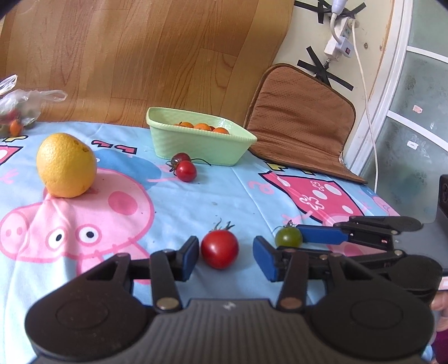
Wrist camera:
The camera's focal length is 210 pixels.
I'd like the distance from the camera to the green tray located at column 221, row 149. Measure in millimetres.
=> Looks like 303 mm.
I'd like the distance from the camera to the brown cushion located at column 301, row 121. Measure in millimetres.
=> Looks like 535 mm.
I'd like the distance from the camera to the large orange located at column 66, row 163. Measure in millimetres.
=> Looks like 134 mm.
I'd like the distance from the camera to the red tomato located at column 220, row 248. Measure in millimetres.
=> Looks like 145 mm.
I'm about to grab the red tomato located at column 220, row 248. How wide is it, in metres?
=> The red tomato located at column 220, row 248: about 0.028 m.
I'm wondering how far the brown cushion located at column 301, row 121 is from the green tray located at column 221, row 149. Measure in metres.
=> Straight line: 0.341 m.
